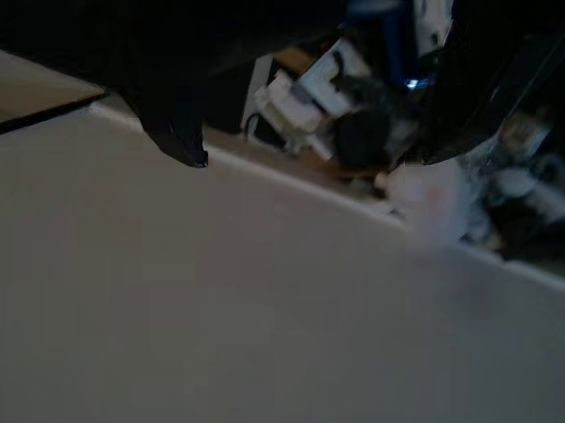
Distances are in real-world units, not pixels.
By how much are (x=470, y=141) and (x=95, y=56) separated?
8.2 cm

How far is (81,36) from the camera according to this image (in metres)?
0.06

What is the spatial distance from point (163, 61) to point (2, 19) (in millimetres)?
27

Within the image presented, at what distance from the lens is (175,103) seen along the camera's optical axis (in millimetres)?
90

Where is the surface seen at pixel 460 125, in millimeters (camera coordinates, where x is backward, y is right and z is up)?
(-89, 38, 18)

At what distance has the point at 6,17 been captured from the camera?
6.0cm

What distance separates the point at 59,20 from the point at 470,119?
0.254 feet

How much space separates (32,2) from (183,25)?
0.03m

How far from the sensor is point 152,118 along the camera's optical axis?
0.10 metres

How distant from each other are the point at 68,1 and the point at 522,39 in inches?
2.79

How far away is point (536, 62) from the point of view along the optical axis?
67 millimetres

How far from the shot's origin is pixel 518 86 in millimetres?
73

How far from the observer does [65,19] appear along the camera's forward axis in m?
0.06

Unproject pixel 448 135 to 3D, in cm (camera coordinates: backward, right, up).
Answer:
(-9.6, 3.9, 1.8)

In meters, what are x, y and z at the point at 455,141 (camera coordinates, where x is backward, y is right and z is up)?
(-0.098, 0.041, 0.017)

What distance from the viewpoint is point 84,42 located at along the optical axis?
63mm

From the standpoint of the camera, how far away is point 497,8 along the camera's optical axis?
0.07 meters
